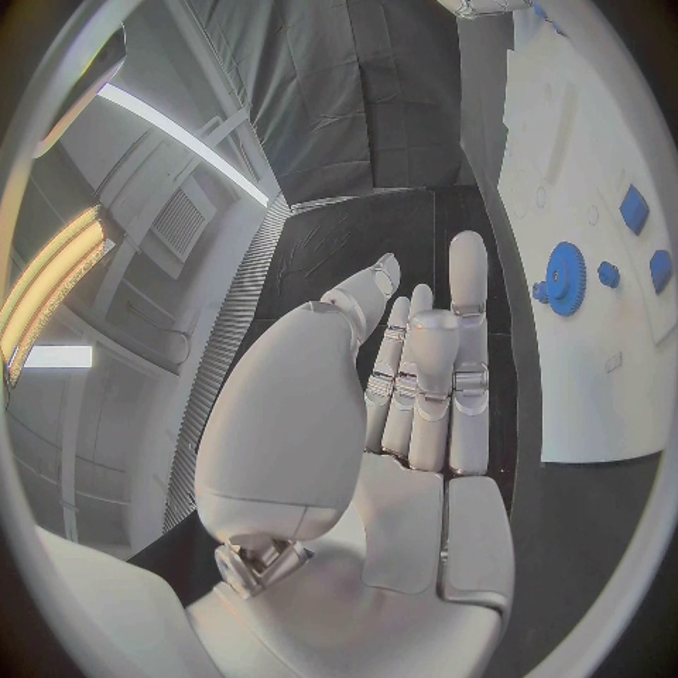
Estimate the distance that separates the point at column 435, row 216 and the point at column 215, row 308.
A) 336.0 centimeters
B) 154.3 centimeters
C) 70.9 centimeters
B
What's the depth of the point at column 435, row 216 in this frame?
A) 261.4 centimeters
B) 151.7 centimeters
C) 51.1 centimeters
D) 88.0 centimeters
D
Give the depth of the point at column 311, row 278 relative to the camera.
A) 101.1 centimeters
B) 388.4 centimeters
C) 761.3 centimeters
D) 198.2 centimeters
A
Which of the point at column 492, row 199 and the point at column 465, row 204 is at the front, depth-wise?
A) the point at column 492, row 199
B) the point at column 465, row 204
A
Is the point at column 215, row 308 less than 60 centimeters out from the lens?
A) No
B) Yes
A
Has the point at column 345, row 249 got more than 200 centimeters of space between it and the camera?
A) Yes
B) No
B
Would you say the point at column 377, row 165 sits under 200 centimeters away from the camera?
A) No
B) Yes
B
